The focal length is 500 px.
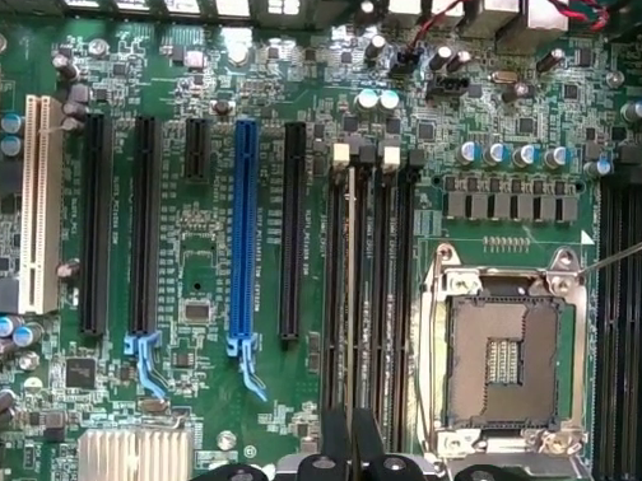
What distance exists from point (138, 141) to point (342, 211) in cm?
9.0

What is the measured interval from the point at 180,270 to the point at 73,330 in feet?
0.168

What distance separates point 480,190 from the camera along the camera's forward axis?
22.6 centimetres

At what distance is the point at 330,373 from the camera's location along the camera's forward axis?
0.707 feet

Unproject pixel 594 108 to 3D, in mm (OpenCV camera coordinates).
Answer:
(126, -61, 231)

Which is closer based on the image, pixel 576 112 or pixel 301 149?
pixel 301 149

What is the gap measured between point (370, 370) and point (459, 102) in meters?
0.126

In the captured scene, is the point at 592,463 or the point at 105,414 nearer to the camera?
the point at 105,414

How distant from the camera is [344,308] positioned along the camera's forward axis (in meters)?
0.218

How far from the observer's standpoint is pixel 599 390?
0.230 metres

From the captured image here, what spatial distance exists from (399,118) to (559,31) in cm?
7.1

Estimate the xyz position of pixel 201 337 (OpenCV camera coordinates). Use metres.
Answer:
(-0.051, 0.042, 0.214)

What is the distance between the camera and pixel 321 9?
8.55 inches

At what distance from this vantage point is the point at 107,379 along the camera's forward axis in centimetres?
21.0

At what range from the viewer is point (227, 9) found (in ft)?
0.668

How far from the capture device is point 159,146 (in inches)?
8.30

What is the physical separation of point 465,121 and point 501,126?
1.7 cm

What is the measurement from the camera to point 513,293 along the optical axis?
0.742 feet

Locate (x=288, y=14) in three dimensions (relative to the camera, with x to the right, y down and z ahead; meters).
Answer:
(-0.013, -0.093, 0.205)

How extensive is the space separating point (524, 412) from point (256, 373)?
121mm
